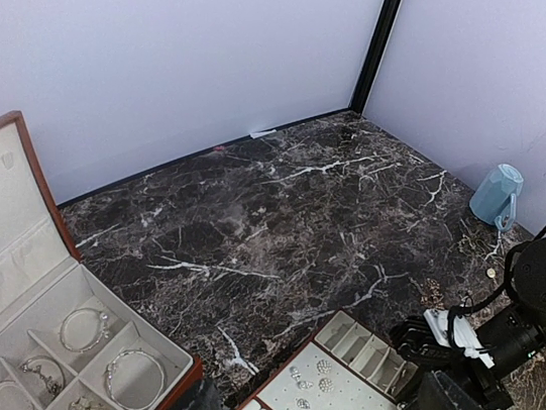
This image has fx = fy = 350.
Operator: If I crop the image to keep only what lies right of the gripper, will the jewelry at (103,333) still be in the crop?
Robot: no
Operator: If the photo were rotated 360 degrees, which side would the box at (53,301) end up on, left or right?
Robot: left
